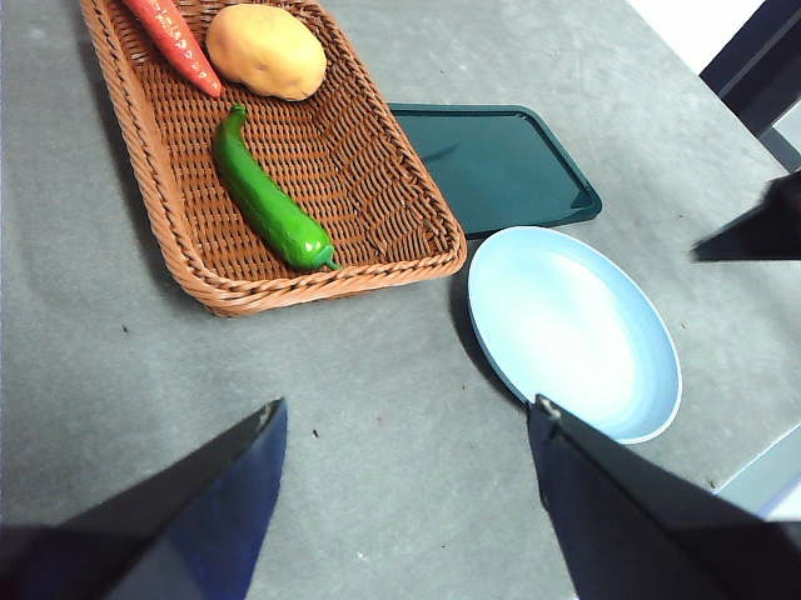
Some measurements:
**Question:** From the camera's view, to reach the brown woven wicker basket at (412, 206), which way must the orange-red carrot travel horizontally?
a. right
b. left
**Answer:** a

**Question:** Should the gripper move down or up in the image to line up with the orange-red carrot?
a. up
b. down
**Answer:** a

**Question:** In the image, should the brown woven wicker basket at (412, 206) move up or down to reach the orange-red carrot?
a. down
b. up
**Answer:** b

